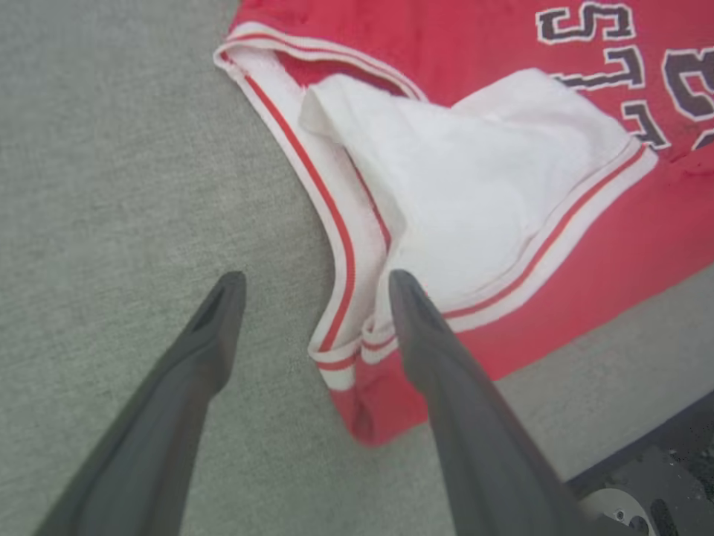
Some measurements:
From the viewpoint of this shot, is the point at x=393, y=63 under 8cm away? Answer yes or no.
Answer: No.
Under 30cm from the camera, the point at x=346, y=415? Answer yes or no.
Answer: Yes.
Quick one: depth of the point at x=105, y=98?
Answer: Approximately 14.4cm.
